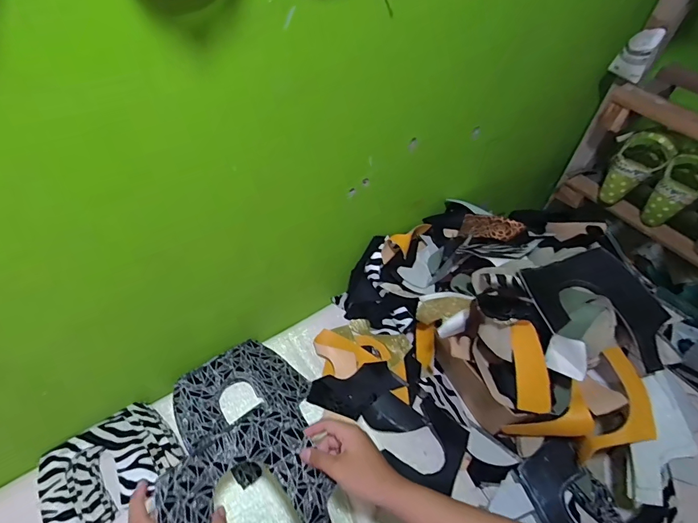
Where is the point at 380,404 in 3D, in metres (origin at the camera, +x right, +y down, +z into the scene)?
(0.049, 0.227, 0.651)

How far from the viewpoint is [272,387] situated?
0.637 meters

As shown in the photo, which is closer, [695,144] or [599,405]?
[599,405]

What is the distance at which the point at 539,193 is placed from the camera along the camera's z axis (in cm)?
112.5

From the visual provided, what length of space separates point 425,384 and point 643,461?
0.932 ft

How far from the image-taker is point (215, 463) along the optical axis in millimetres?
451

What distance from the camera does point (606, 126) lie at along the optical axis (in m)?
0.838

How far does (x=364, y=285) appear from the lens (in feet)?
2.457

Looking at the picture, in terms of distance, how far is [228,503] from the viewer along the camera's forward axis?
0.552 m

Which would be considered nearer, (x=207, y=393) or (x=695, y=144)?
(x=207, y=393)

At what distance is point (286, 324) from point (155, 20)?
53.9cm

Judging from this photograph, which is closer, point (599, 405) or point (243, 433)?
point (243, 433)

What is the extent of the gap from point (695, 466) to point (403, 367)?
1.477 feet

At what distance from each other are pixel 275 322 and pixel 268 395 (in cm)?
14.6

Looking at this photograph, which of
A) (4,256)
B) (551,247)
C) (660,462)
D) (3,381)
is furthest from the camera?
(551,247)

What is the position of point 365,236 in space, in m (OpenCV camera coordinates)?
(0.029, -0.046, 0.761)

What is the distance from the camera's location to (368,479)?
0.451 metres

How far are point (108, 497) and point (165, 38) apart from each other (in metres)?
0.569

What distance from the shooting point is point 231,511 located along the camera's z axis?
0.548 meters

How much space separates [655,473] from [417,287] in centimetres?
38.3

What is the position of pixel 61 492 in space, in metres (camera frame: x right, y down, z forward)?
(-0.383, 0.308, 0.527)

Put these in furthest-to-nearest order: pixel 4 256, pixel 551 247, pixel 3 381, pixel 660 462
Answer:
1. pixel 551 247
2. pixel 660 462
3. pixel 3 381
4. pixel 4 256

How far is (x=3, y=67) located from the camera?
268mm
